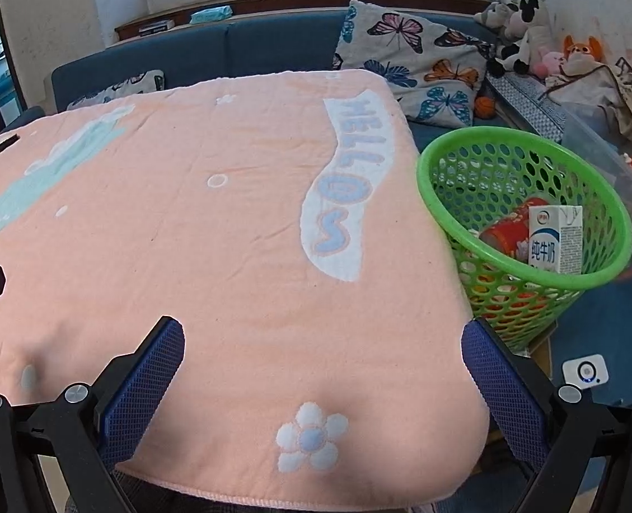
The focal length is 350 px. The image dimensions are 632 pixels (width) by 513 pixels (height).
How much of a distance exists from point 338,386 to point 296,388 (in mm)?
27

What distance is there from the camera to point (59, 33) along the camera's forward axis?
1156 millimetres

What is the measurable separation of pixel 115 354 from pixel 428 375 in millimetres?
227

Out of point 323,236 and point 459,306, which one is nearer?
point 459,306

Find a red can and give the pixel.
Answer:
[510, 229]

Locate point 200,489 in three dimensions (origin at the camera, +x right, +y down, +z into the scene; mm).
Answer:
(-70, 144, 167)

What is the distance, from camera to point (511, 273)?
0.812ft

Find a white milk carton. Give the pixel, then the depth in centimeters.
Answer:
(556,238), 31.2 centimeters

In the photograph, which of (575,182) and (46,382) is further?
(575,182)

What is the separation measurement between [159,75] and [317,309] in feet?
4.77

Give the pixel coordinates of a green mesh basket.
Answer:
[594, 203]

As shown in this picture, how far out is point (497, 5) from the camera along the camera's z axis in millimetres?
983

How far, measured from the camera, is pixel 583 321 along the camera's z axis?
0.51 m

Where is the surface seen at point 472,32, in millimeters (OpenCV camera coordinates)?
(636, -891, 1073)

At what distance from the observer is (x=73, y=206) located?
36.9 centimetres

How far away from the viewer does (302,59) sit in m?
1.21

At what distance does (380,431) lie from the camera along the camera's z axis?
188mm

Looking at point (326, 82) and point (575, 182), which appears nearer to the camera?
point (575, 182)

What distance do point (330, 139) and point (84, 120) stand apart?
1.891ft

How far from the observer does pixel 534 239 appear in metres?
0.36
